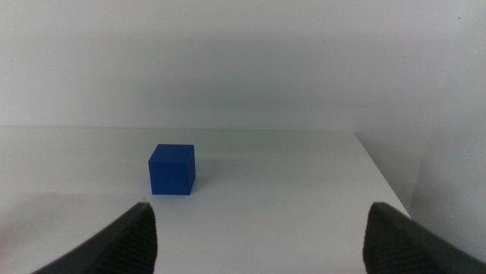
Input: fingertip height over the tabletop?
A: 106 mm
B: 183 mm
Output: B: 183 mm
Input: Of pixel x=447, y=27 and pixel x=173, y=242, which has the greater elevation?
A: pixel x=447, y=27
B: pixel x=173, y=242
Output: A: pixel x=447, y=27
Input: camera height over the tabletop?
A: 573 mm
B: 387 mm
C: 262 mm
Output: C: 262 mm
